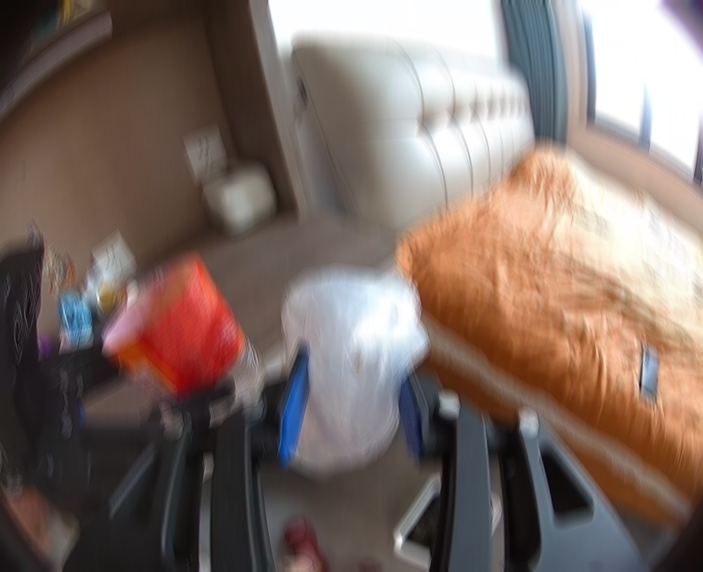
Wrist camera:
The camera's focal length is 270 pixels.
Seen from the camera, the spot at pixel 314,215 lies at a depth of 0.467 m.
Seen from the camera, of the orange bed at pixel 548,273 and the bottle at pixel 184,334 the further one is the orange bed.
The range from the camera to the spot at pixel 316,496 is 0.740 m.
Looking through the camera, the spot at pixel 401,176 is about 0.643 m away.
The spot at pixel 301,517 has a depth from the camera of 0.682 m.
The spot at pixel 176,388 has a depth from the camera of 0.120 m.
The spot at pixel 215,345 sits 0.130 m from the camera.
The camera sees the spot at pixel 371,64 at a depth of 0.487 m.
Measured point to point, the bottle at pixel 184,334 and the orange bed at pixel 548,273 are 0.843 m apart.
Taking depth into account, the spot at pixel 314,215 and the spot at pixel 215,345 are 0.374 m apart.
